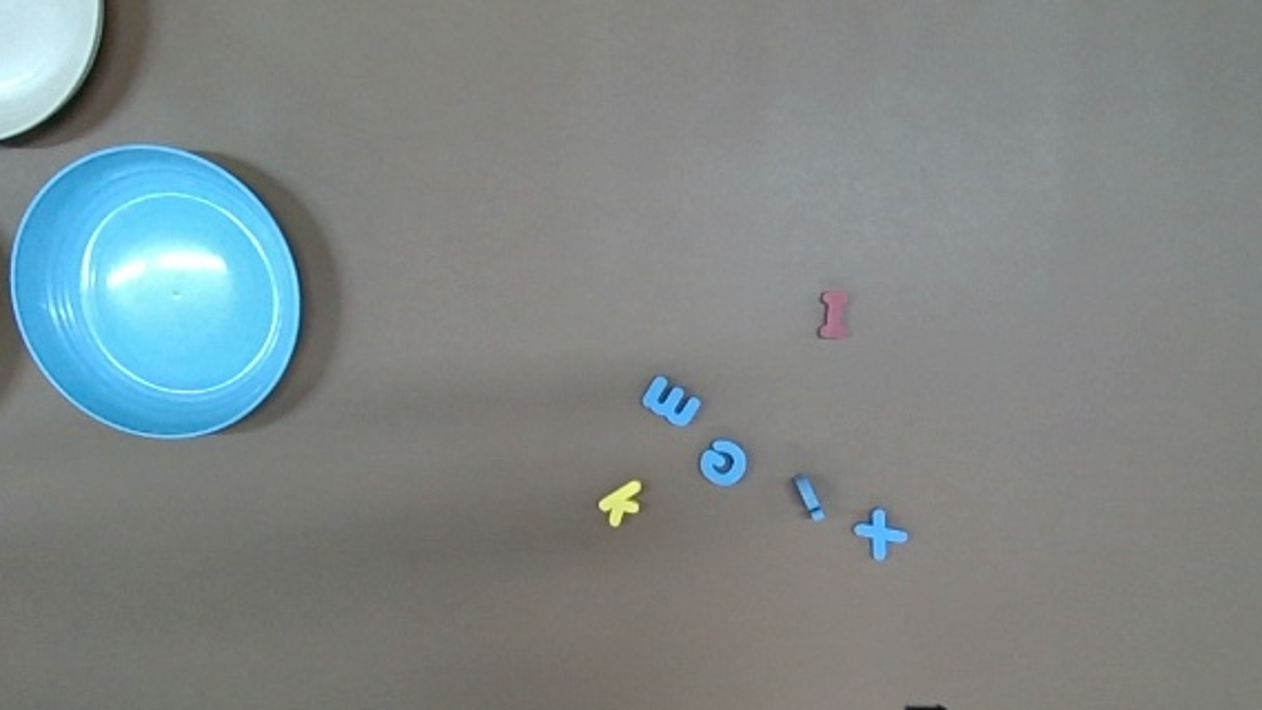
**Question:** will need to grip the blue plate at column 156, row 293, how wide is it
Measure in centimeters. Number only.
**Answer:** 19.4

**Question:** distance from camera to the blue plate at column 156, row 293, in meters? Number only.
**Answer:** 0.600

